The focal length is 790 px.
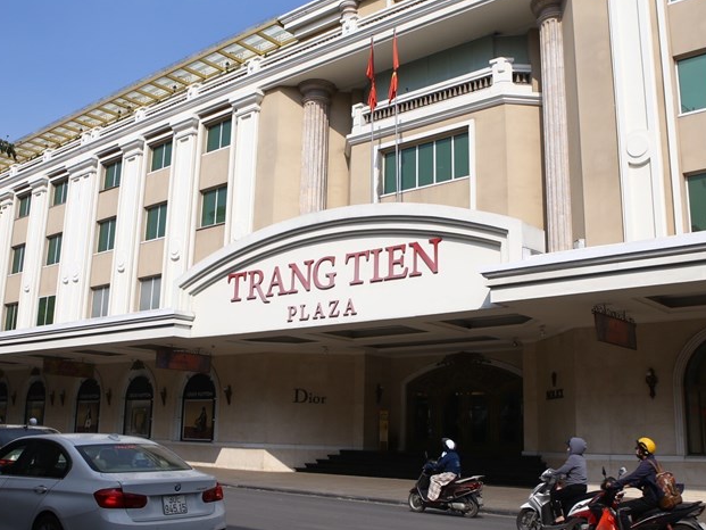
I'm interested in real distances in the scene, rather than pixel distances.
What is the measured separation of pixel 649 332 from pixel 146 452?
517 inches

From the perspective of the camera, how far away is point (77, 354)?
3018cm

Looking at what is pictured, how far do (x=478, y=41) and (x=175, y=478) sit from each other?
20316 mm

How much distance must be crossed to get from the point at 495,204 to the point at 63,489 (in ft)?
53.9

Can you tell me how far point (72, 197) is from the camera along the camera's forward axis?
118 feet

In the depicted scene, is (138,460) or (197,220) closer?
(138,460)

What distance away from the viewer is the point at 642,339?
1848cm

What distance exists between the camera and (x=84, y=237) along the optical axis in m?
34.6

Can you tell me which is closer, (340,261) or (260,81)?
(340,261)

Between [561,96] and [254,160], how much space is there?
1166cm

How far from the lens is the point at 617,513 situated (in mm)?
9968

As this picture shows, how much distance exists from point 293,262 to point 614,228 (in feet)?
27.3

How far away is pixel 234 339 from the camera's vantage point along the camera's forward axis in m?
23.9

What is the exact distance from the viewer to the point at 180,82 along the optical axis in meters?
33.9

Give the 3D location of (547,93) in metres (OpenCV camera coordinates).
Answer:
(5.44, -4.80, 22.24)

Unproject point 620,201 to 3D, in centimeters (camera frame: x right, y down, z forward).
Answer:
(658, -156, 1962)

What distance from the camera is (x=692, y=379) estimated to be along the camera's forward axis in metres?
17.9

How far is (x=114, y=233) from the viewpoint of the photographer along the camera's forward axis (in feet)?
111

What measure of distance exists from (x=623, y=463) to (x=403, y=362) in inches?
392

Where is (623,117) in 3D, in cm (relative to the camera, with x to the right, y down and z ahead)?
(678, -369, 1993)

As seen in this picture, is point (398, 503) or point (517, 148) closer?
point (398, 503)

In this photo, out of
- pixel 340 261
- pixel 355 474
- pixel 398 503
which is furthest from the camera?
pixel 355 474

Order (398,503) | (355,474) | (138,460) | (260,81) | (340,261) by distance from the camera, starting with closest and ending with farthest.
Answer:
(138,460) → (398,503) → (340,261) → (355,474) → (260,81)
